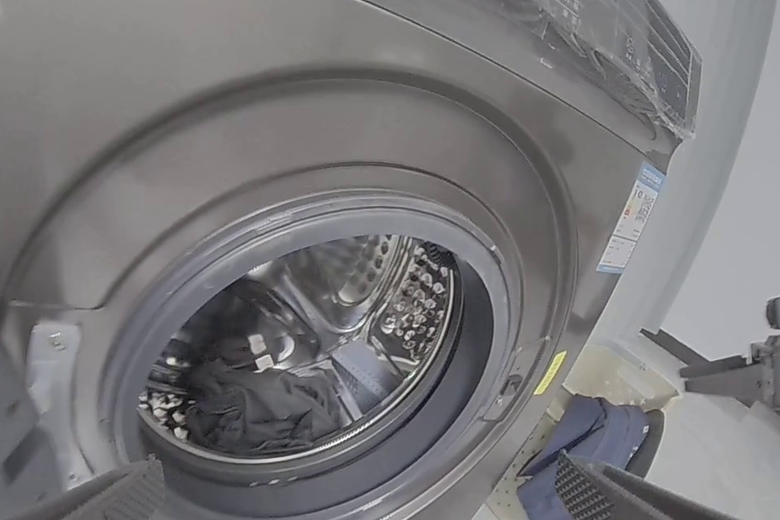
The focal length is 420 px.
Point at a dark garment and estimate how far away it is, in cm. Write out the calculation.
Location: (246, 412)
Endpoints: (194, 403), (341, 421)
Size in the image = √((341 - 194)² + (421 - 403)²) = 148 px
Physical size ≈ 17.5 cm
Distance from the camera = focal length × physical size / size in the image = 420 × 17.5 / 148 = 49.7 cm
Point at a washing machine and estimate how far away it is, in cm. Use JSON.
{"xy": [273, 98], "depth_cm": 17.6}
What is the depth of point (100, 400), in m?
0.202
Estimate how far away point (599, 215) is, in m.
0.312
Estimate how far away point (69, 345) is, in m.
0.185
